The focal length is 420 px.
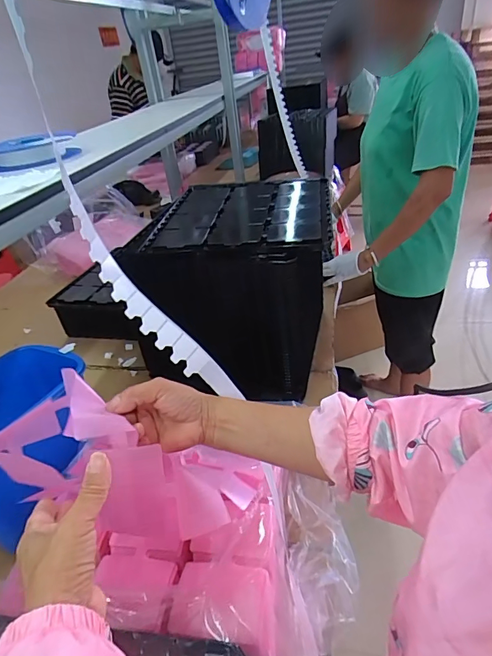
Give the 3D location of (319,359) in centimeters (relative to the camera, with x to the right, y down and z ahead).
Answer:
(16.5, 7.1, 93.3)

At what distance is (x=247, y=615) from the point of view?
0.424 meters

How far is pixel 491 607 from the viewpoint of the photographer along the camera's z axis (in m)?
0.193

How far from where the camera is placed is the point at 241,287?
79.8cm

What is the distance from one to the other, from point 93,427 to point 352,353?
6.096ft

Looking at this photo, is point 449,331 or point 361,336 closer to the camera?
point 361,336

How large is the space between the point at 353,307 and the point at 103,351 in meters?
1.251

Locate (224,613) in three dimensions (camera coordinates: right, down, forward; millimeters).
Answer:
(-22, 291, 425)

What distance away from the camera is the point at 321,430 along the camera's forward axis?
374 millimetres

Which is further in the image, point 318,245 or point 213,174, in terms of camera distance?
point 213,174

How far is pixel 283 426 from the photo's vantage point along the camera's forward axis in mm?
403

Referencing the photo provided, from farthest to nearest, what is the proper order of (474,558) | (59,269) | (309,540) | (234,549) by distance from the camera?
(59,269) → (309,540) → (234,549) → (474,558)

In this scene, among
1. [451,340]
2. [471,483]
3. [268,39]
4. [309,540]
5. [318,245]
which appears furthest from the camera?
[451,340]

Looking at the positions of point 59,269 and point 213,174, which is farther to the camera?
point 213,174

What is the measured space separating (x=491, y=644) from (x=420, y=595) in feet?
0.144

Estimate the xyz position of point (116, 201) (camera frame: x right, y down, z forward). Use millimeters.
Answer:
(-517, -509, 1672)

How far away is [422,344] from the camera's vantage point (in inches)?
56.67

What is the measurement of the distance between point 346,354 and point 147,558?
1.729 m

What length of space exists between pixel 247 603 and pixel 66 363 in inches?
17.87

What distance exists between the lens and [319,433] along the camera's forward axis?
0.373 m

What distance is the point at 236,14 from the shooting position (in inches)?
42.21

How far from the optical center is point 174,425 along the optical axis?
1.355 feet

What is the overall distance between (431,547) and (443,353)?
2.343 meters
